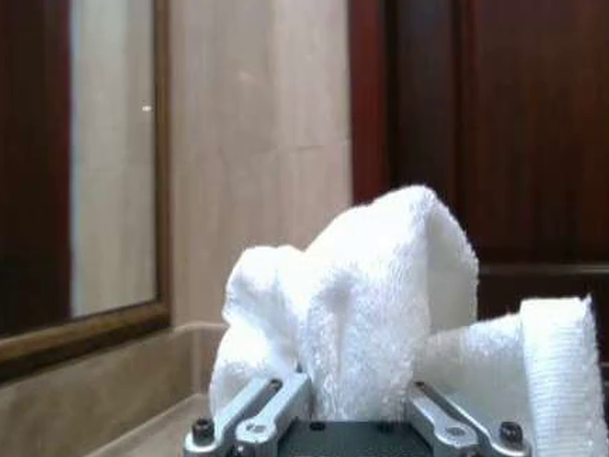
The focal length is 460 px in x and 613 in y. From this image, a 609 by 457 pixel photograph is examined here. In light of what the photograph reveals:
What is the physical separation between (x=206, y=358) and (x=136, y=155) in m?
0.410

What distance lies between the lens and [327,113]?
36.74 inches

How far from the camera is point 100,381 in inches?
31.16

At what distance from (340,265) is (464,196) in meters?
0.791

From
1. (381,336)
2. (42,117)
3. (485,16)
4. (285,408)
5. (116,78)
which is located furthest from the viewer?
(42,117)

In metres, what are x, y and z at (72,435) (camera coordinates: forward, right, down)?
(0.738, -0.365, 0.244)

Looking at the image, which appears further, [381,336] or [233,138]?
[233,138]

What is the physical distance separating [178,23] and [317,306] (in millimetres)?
1005

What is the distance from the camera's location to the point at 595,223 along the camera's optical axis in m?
0.830

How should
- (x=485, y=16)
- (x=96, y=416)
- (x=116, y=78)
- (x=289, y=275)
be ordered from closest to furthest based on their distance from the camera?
1. (x=289, y=275)
2. (x=96, y=416)
3. (x=485, y=16)
4. (x=116, y=78)

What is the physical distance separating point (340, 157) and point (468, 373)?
0.762 metres

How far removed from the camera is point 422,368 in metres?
0.179

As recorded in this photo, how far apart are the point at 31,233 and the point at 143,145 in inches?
18.57

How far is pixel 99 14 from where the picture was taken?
45.27 inches

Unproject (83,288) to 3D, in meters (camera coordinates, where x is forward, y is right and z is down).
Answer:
(1.148, -0.541, 0.110)

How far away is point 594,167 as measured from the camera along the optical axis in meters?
0.831

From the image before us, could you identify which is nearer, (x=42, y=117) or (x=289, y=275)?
(x=289, y=275)

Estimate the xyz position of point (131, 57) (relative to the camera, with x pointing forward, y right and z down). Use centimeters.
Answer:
(112.2, -41.7, -31.2)

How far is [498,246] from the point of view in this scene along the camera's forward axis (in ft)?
2.929

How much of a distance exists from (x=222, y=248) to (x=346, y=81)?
1.249 ft

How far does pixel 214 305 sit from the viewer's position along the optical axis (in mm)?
1015

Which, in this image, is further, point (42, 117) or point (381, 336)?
point (42, 117)

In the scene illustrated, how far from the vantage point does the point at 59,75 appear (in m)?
1.187
